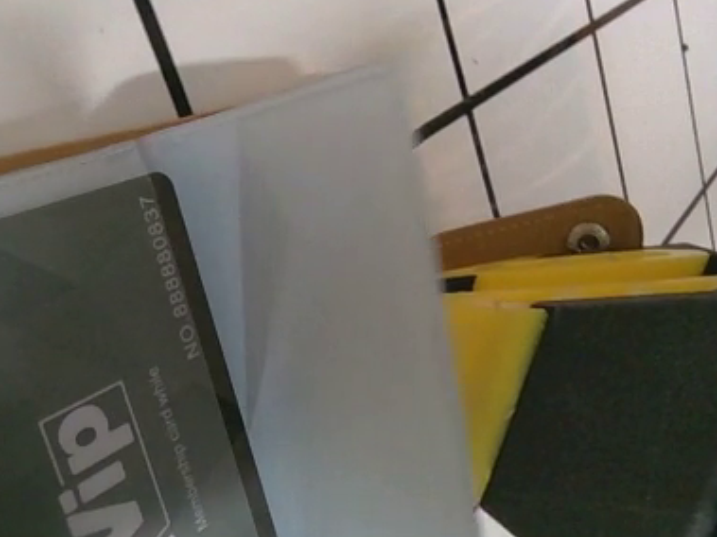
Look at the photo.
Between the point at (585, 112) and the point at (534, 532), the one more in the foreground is the point at (534, 532).
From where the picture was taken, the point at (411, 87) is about 0.199 m away.
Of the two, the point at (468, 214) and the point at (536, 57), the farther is the point at (536, 57).
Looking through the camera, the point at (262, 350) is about 0.123 m away.
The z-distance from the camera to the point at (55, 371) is 0.101 m.
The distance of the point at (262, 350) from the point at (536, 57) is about 0.171 m.
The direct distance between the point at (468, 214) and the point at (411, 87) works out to 0.040 m.
